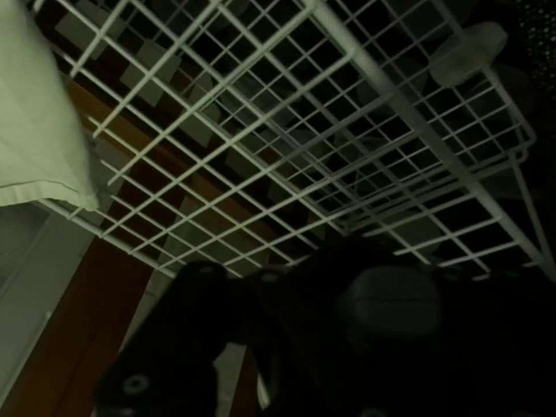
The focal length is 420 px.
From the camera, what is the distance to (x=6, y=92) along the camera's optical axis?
22.4 cm

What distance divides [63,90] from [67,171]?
5.4 cm

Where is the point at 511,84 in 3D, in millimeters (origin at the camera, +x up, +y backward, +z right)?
(144, -504, 272)

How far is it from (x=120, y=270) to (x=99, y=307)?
0.053 m

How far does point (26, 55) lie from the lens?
0.214 m

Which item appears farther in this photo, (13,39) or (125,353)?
(13,39)

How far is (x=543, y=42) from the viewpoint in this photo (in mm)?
432

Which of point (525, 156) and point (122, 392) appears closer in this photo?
point (122, 392)

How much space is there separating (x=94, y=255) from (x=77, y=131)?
1.007ft

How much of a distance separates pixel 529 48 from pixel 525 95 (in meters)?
0.065

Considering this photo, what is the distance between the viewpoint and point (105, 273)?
1.691ft

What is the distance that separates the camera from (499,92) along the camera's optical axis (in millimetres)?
397

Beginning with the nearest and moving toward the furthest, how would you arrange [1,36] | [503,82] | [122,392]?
1. [122,392]
2. [1,36]
3. [503,82]

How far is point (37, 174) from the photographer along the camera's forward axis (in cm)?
28.0

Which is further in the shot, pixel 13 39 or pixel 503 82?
pixel 503 82

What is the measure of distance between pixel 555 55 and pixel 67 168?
1.501 ft

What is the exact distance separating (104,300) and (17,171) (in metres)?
0.259

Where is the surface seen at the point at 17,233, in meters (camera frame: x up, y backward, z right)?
(-0.082, -1.384, -0.865)

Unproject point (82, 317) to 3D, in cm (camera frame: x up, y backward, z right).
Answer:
(-12.5, -47.9, -22.3)

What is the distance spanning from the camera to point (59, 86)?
0.755 ft

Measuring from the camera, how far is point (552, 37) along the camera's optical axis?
42.4cm

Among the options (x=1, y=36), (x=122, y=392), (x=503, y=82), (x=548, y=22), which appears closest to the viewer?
(x=122, y=392)

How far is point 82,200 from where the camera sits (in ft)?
0.945
